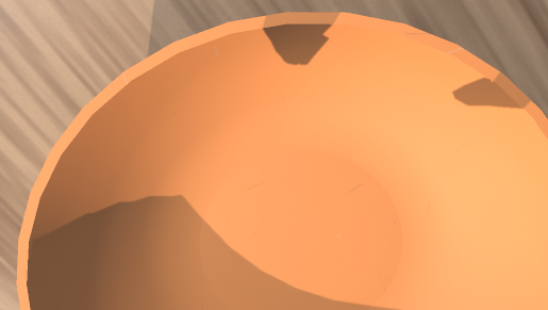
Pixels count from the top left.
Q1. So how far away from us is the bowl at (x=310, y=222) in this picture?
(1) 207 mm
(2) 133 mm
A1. (1)

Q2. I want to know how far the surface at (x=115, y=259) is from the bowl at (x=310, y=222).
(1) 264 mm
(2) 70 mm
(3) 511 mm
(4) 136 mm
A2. (2)

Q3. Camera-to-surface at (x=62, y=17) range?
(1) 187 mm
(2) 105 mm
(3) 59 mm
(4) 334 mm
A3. (1)

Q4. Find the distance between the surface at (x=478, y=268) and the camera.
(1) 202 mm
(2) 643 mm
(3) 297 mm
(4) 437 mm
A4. (1)

